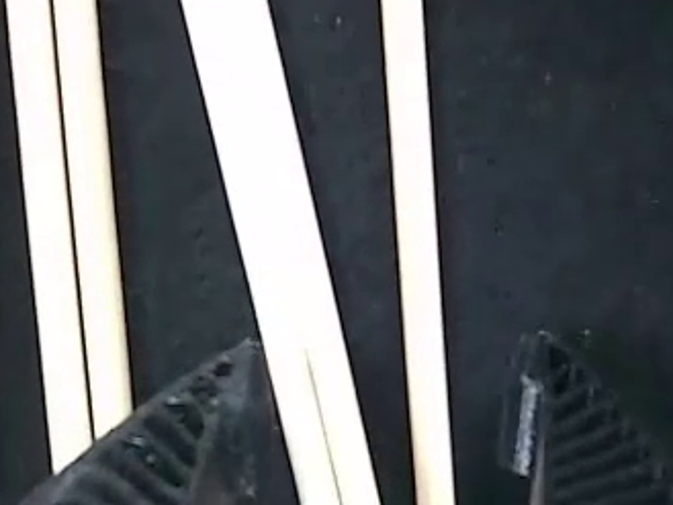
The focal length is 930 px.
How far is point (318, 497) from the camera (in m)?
0.146
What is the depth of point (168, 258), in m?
0.142
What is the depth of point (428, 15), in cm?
13.9
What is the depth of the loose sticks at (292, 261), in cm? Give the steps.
Real size ≈ 1.2 cm
Edges: (246, 273), (324, 254)
Size in pixels = √((324 − 246)² + (273 − 254)²) = 80 px
Distance = focal length × real size / size in pixels = 930 × 1.2 / 80 = 13.9 cm
